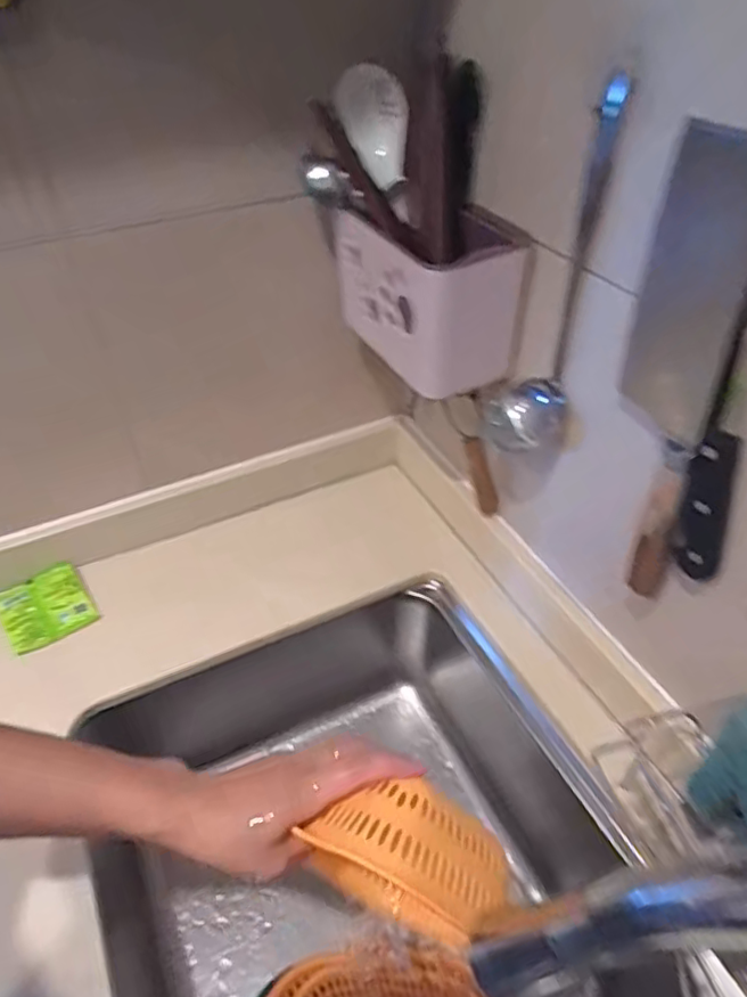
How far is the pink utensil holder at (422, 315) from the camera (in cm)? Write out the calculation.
Edges: (338, 287), (526, 287)
Actual size ~ 17.3 cm
Size in pixels = 526 - 338 = 188 px
Focal length ~ 650 px
Distance = focal length * actual size / size in pixels = 650 * 17.3 / 188 = 59.8 cm
